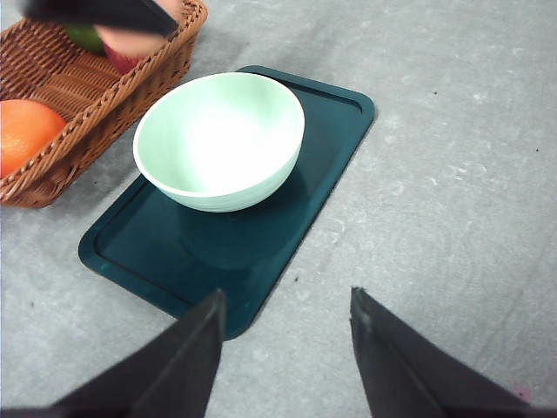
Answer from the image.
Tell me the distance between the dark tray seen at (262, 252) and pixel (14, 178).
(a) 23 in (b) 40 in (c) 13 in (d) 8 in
(d) 8 in
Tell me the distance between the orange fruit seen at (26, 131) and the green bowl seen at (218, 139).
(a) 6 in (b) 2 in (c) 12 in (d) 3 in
(a) 6 in
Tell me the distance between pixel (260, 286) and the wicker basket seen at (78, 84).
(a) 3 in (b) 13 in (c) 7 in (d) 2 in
(b) 13 in
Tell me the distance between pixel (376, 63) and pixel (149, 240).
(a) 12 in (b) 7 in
(a) 12 in
